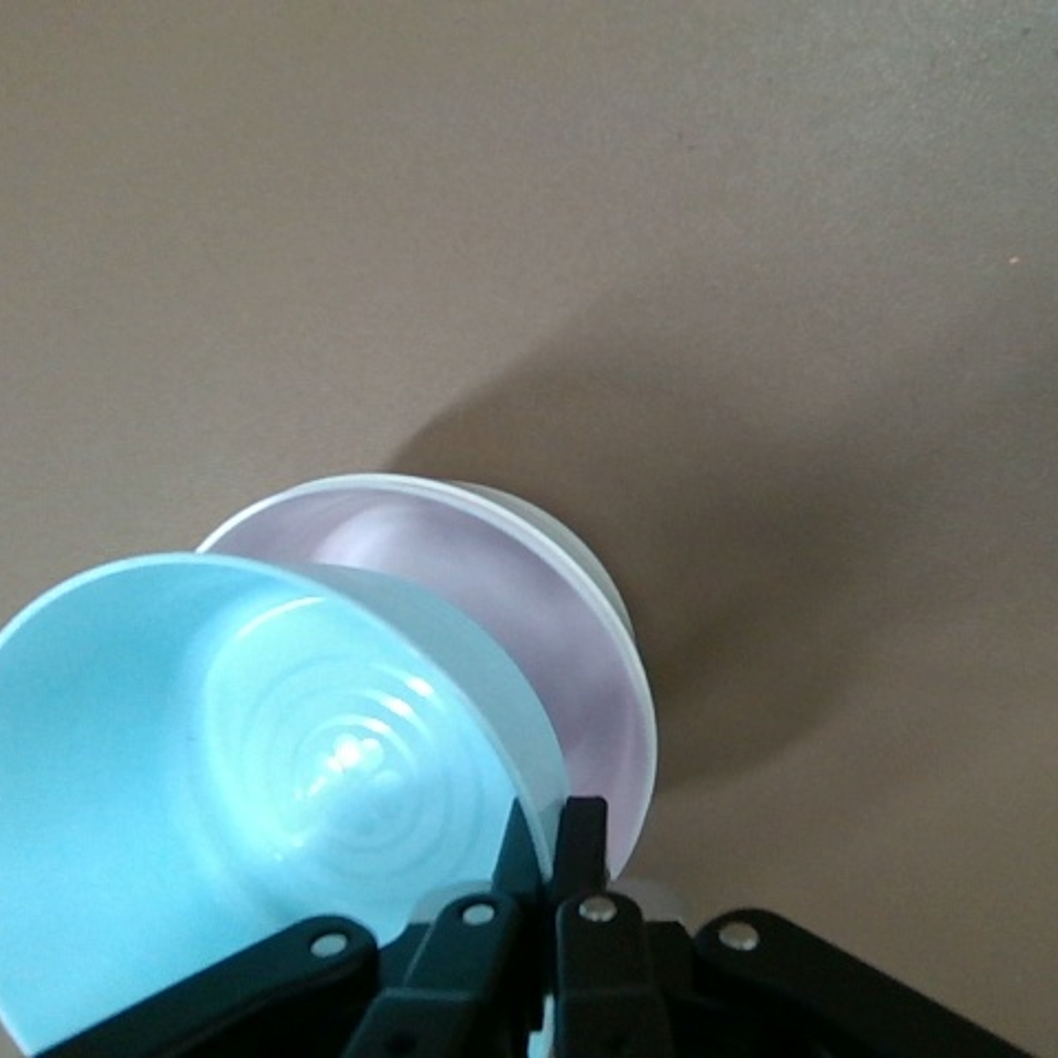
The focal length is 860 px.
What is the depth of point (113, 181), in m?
0.216
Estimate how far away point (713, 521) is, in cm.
20.9
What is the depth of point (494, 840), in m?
0.180
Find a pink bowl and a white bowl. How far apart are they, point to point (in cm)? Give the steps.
Pink bowl: pixel (534, 618), depth ~ 20.9 cm
White bowl: pixel (583, 552), depth ~ 21.1 cm
Offset in the image plane ~ 2.0 cm
Depth offset = 21.1 - 20.9 = 0.2 cm
Distance = sqrt(offset in the image plane**2 + depth offset**2) = sqrt(2.0**2 + 0.2**2) = 2.0 cm
